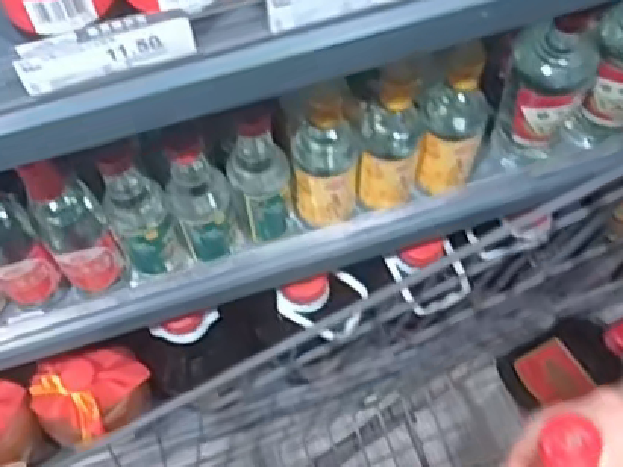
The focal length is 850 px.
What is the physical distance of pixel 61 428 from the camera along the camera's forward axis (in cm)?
99.1

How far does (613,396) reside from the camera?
1.400ft

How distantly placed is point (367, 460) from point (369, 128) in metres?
0.323

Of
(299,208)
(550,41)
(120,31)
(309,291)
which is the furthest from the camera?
(309,291)

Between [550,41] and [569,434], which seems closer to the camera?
[569,434]

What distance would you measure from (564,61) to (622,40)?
0.181ft

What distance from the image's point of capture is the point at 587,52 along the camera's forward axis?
0.732m

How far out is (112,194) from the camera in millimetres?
692

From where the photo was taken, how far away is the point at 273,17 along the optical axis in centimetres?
50.0

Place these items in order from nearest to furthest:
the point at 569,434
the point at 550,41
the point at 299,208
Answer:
the point at 569,434 < the point at 550,41 < the point at 299,208

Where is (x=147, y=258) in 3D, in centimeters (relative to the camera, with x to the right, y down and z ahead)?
(-14.7, 2.2, 76.0)

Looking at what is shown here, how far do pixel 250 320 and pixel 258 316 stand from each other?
1.1cm

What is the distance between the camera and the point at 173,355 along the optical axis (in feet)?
3.373

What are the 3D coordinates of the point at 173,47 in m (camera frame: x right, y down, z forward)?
(-0.081, -0.109, 0.493)

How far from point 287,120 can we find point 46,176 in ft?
0.713

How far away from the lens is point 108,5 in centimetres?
49.0

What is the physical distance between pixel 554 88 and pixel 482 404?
0.633 m

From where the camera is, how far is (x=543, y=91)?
74.0 cm

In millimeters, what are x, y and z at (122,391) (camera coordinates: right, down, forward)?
(-223, 186, 995)

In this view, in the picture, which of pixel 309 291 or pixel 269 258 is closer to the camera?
pixel 269 258

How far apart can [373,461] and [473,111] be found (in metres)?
0.347

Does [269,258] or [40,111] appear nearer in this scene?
[40,111]

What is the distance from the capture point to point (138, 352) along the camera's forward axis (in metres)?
1.033
